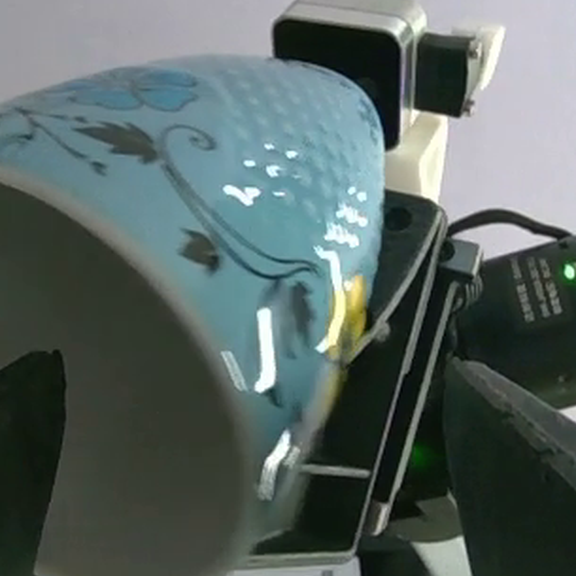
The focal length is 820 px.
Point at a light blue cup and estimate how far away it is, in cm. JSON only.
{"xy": [127, 223], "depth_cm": 10.1}
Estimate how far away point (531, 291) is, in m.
0.291
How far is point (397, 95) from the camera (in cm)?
24.3
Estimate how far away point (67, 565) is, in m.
0.139
